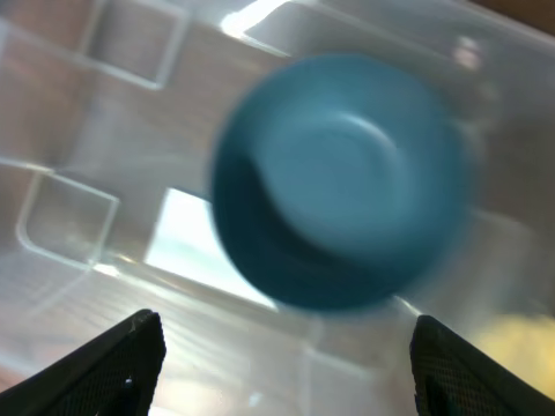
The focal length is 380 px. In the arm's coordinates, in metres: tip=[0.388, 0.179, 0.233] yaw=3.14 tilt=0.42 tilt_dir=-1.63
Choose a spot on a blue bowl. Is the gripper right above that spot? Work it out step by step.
Blue bowl: pixel (340, 179)
Where the gripper would land: (277, 248)
Error right in the picture ≈ 0.050 m
Error up in the picture ≈ 0.055 m
Picture right, in the arm's axes = (cos(yaw), sin(yaw)) = (cos(3.14), sin(3.14)) = (-1.000, 0.002)
Picture up, in the arm's axes = (-sin(yaw), cos(yaw)) = (-0.002, -1.000)
Move = error right × picture right + error up × picture up = 0.050 × (-1.000, 0.002) + 0.055 × (-0.002, -1.000) = (-0.050, -0.055) m
New position = tip + move = (0.388, 0.179) + (-0.050, -0.055) = (0.338, 0.124) m
Length of the move = √((-0.050)² + (-0.055)²) = 0.074 m
Lined up (within 0.02 m)? 0.074 ≥ 0.02, so no
